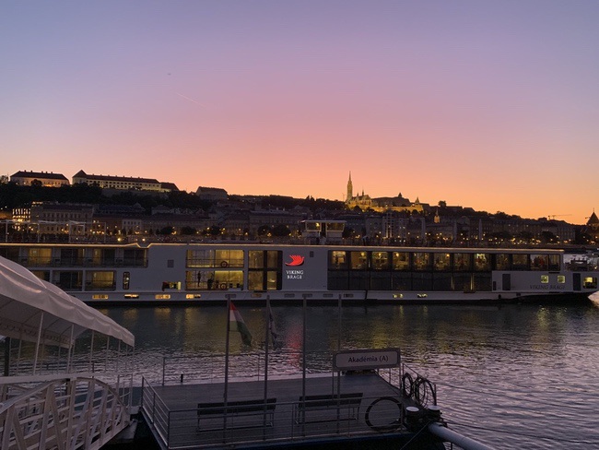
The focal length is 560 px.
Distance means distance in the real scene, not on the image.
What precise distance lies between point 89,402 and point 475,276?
42.2 meters

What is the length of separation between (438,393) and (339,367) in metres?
8.05

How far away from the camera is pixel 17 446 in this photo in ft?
26.4

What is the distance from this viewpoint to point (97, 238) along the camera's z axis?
48.4 metres

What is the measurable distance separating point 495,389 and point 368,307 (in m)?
22.5

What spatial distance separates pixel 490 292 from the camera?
154 feet

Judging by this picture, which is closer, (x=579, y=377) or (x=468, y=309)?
(x=579, y=377)

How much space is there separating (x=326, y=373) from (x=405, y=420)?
665 centimetres

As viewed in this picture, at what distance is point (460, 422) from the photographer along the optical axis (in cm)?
1664

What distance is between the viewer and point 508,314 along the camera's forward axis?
131ft

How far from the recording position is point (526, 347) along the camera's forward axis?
28.2m

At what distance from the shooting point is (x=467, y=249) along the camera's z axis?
4769 centimetres

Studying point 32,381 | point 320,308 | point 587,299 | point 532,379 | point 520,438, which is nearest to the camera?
point 32,381

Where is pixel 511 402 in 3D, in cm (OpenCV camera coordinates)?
(707, 591, 1872)

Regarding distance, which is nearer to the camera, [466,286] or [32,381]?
[32,381]

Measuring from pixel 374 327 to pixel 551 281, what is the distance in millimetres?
23228

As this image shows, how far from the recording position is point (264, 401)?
12656 millimetres

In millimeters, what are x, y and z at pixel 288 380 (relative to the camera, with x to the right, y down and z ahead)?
(-303, 4440, 16078)

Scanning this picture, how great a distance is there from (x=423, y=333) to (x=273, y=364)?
11.7m

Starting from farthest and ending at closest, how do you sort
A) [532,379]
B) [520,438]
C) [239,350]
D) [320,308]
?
1. [320,308]
2. [239,350]
3. [532,379]
4. [520,438]

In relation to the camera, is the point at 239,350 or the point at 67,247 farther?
the point at 67,247

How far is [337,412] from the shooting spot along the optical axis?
12.5 m

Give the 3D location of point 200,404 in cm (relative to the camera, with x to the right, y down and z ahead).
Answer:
(-231, 417, 1309)
